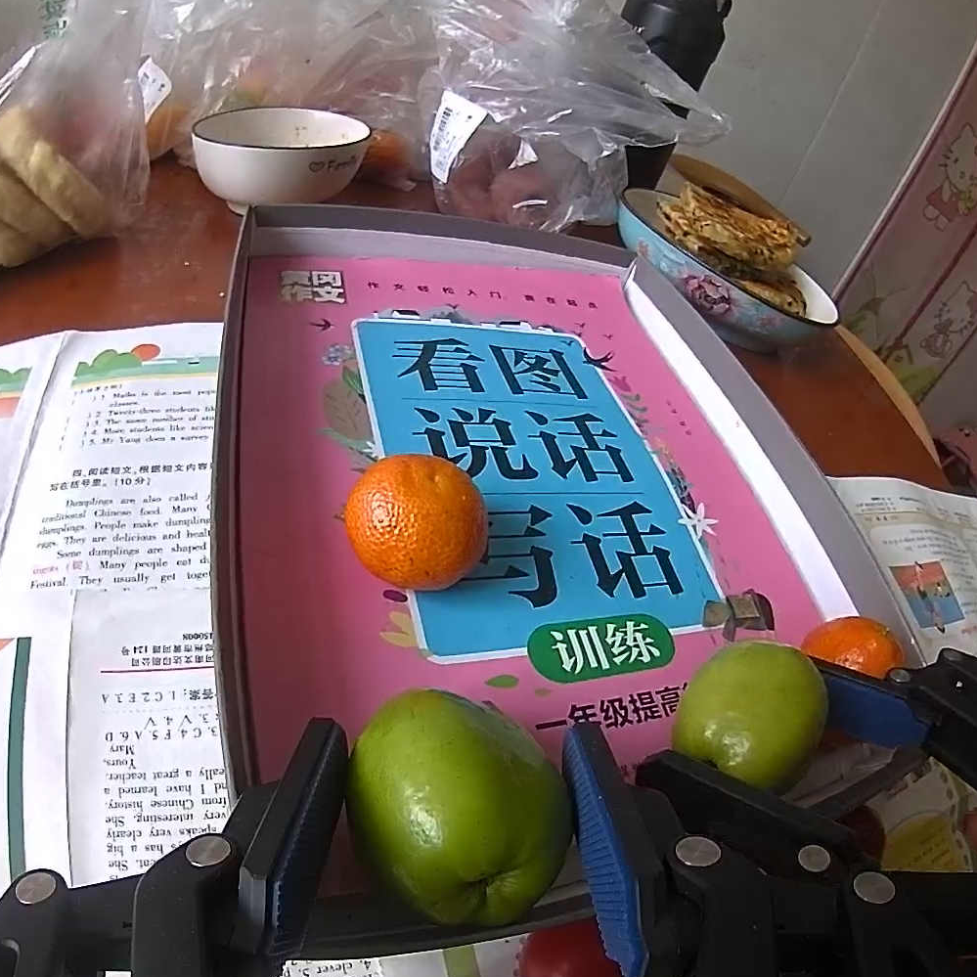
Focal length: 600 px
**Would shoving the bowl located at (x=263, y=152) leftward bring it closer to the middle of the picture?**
no

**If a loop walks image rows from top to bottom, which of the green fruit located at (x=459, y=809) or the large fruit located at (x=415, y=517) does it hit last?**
the green fruit

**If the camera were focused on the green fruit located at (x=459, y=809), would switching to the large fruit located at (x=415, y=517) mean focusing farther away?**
yes

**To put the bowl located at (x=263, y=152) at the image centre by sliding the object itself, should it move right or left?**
right

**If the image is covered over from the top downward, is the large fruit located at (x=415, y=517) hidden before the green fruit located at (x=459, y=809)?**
yes

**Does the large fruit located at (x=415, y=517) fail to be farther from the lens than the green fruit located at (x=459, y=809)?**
no

